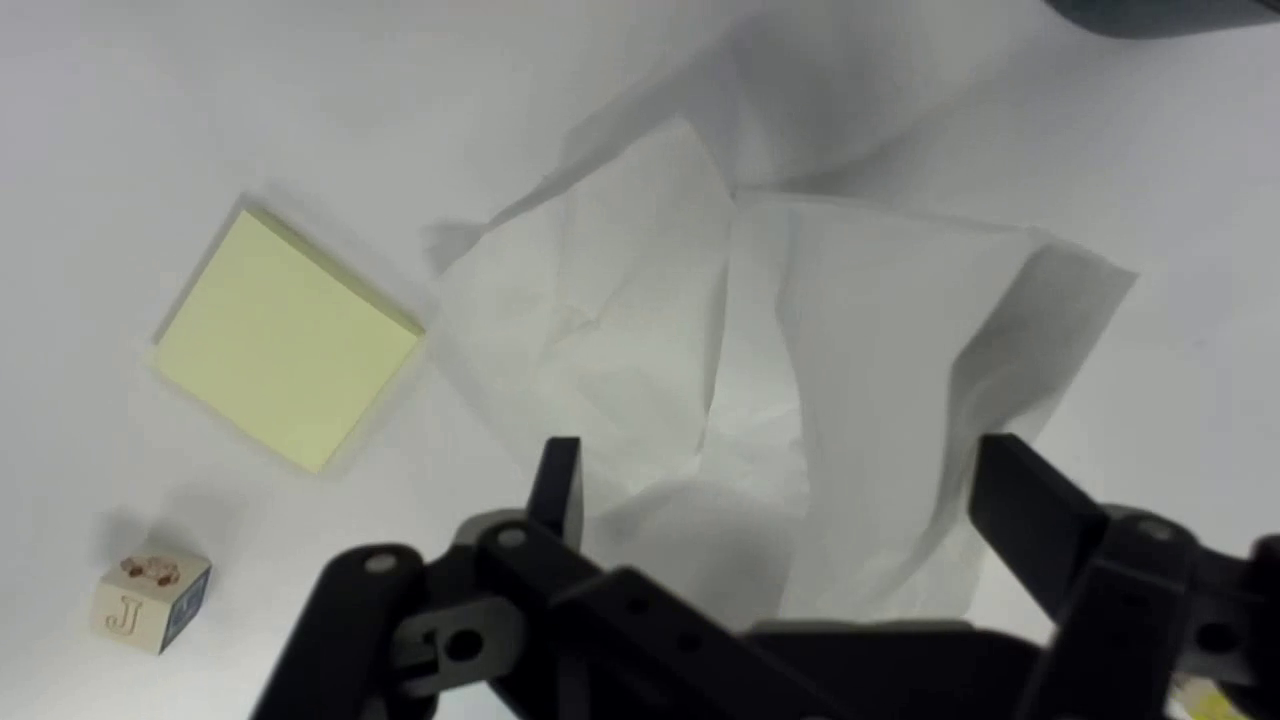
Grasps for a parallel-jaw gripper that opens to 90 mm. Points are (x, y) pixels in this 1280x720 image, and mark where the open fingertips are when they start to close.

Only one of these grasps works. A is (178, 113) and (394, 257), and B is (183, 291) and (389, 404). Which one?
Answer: B

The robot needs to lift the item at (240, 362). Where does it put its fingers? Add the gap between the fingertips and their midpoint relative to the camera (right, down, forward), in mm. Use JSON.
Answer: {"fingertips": [[191, 275], [385, 409]], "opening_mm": 90, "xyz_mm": [-144, -9, 298]}

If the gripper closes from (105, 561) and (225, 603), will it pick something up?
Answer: Yes

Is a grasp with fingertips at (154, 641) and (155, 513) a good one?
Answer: Yes

